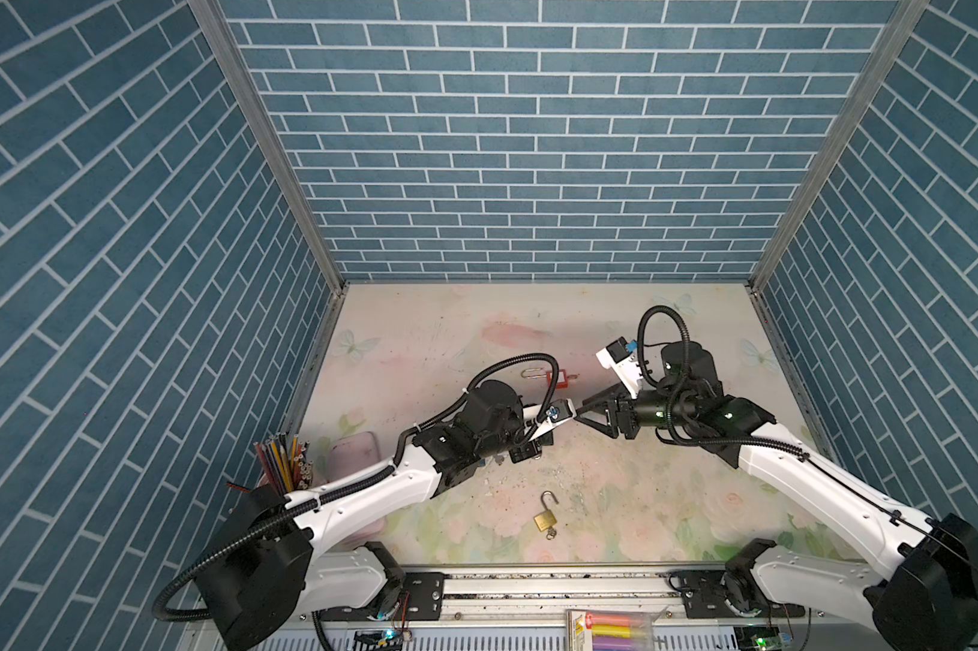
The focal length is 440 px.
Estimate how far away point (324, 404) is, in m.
1.002
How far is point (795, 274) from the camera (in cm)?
111.4
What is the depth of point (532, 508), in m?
0.850
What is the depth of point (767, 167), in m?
1.014
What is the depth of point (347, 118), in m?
0.919
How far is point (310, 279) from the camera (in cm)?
114.1
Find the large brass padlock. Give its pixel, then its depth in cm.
(546, 521), 84.2 cm
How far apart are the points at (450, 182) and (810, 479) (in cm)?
89.0
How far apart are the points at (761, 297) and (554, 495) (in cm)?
85.1
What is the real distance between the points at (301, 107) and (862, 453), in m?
1.334
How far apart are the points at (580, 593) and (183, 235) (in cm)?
89.3
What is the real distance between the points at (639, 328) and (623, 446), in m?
0.379
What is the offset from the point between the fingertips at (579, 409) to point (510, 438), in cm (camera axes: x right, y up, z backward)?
-11.5, -3.6, 5.1
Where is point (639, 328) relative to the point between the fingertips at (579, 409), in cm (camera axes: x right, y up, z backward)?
7.9, 13.7, 9.2
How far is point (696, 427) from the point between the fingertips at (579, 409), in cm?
20.7
